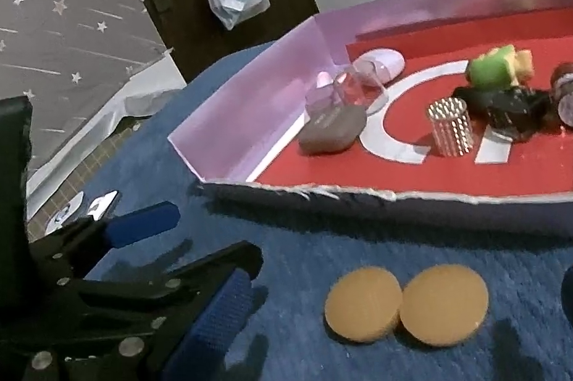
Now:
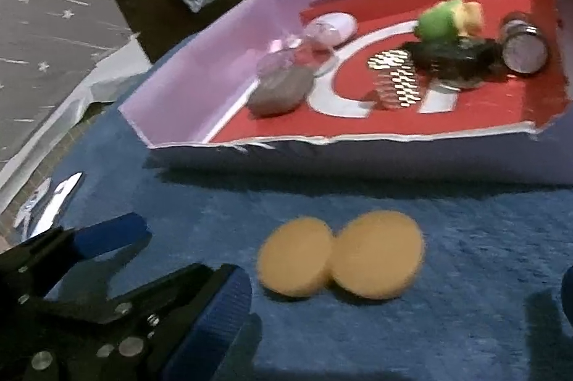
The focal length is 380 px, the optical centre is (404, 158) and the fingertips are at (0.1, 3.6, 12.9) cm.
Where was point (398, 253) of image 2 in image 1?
[465, 306]
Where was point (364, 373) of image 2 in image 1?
out of view
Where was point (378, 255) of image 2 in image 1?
[446, 308]
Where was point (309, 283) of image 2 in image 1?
[378, 331]
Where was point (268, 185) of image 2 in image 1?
[325, 227]
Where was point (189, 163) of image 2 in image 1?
[239, 198]
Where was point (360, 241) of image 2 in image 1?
[427, 293]
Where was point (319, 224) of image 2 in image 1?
[385, 274]
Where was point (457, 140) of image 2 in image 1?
[524, 205]
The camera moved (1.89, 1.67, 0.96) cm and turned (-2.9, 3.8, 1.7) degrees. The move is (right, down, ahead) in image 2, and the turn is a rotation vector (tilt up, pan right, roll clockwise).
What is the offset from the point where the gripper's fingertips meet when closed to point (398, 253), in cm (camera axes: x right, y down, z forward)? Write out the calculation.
In image 1: (465, 306)
Lens distortion: too large to triangulate
Depth ≈ 13.7 cm
Right of the camera = (x - centre x) × depth / focal length = (398 - 404) × 13.7 / 380 = -0.2 cm
Down from the camera = (y - centre y) × depth / focal length = (253 - 158) × 13.7 / 380 = 3.4 cm
From the fingertips = (right, down, depth) - fingertips = (-0.2, 3.4, 13.7) - (0.1, 3.6, 12.9) = (-0.3, -0.2, 0.8) cm
Is that point where the fingertips would close? maybe
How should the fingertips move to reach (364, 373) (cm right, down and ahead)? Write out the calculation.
In image 1: out of view, so can't triangulate
Depth ≈ 12.2 cm
Right of the camera ≈ -1.5 cm
Down from the camera ≈ 7.9 cm
From the fingertips = (right, down, depth) - fingertips = (-1.5, 7.9, 12.2) - (0.1, 3.6, 12.9) = (-1.6, 4.3, -0.7) cm
Is that point where the fingertips would close? no
